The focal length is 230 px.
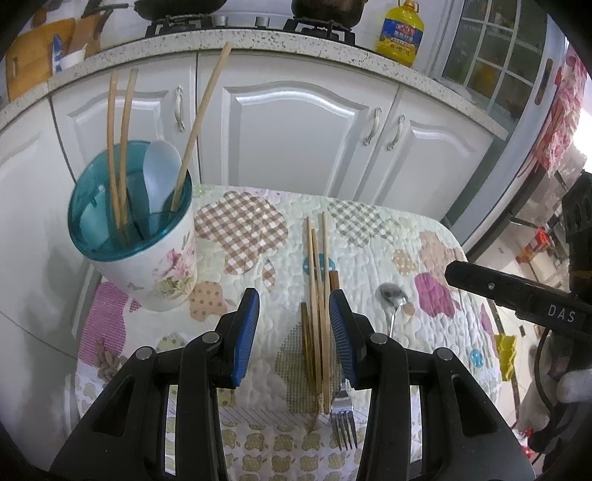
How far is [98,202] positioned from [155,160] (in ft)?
0.24

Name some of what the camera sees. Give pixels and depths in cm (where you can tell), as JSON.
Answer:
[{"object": "floral cup", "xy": [162, 262], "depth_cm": 15.3}, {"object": "oil bottle", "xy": [400, 33]}, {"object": "white spoon", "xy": [159, 177], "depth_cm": 18.1}, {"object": "metal spoon", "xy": [394, 296], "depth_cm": 27.3}, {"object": "fork", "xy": [342, 418], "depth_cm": 17.0}, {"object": "quilted patchwork cloth", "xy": [370, 244], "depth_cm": 32.7}]

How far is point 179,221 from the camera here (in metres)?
0.15

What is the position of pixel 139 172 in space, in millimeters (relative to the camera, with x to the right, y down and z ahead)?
(-155, -70, 184)

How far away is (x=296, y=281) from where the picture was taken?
267mm

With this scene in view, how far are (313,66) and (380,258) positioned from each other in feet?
1.27

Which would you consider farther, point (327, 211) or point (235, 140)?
point (235, 140)

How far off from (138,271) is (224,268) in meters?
0.13

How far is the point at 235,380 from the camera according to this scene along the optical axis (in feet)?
0.22

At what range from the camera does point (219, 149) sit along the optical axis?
491 mm

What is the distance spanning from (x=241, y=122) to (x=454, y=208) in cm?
83.7

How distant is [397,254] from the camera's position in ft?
1.06

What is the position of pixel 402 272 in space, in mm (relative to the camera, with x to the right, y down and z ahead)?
(158, 44, 303)

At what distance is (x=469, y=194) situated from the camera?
664mm

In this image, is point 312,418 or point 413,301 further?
point 413,301

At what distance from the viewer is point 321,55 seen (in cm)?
32.2

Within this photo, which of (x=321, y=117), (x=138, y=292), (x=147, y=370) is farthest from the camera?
(x=321, y=117)

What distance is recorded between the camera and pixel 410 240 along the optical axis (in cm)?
34.8
